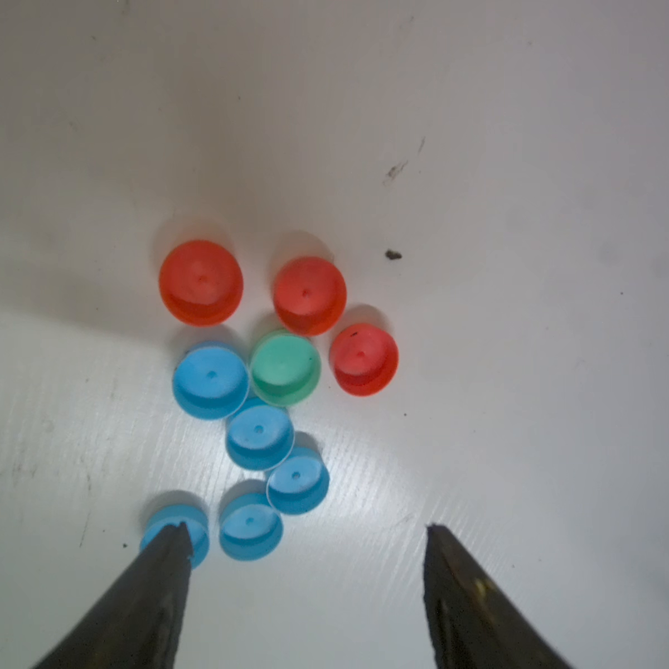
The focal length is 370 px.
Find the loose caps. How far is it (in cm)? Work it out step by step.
Location: (258, 434)
Endpoints: (226, 437), (294, 437)
Size in the image = 294 - 226 = 68 px
Real size ≈ 2.6 cm
Distance from the camera = focal length × real size / size in the image = 370 × 2.6 / 68 = 14.1 cm
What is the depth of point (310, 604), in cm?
18.0
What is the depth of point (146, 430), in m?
0.137
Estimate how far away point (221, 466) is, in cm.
14.8
